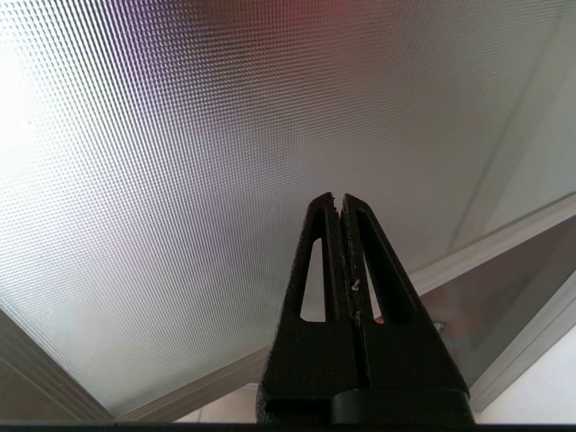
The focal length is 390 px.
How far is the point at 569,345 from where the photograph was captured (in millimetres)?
622

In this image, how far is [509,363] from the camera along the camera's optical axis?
717mm

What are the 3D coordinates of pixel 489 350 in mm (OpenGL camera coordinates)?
(372, -247, -699)

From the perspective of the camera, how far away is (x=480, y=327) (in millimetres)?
651

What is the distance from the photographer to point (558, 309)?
0.585 m

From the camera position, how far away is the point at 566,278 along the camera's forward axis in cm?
53.2

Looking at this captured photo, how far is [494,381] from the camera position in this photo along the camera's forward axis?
2.547ft

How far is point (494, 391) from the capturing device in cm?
81.1

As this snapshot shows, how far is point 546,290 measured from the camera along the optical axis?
556 millimetres

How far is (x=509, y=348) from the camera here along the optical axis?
690 mm

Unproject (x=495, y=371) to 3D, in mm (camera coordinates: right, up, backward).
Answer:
(409, -305, -744)
